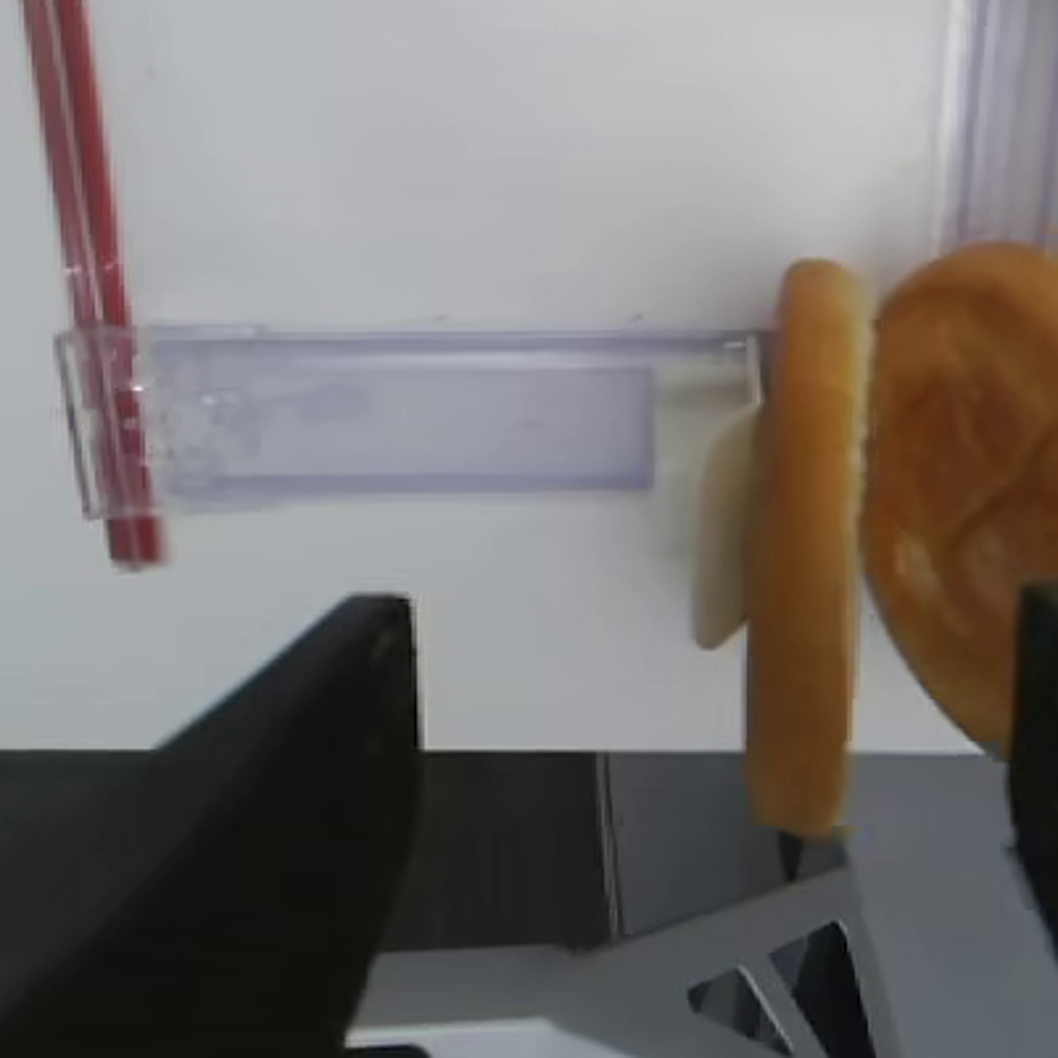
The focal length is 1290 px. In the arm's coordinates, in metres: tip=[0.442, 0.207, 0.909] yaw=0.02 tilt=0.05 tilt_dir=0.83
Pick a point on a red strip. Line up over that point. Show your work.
Red strip: at (85, 262)
Where the gripper would land: (680, 292)
Error right in the picture ~ -0.114 m
Error up in the picture ~ 0.006 m
Picture right, in the arm's axes = (cos(yaw), sin(yaw)) = (cos(0.02), sin(0.02)) = (1.000, 0.020)
Picture up, in the arm's axes = (-sin(yaw), cos(yaw)) = (-0.020, 1.000)
Move = error right * picture right + error up * picture up = -0.114 * (1.000, 0.020) + 0.006 * (-0.020, 1.000) = (-0.114, 0.004) m
New position = tip + move = (0.442, 0.207) + (-0.114, 0.004) = (0.328, 0.211) m
Length of the move = sqrt((-0.114)**2 + 0.004**2) = 0.114 m
Lined up before the move (within 0.02 m)? 0.114 >= 0.02, so no
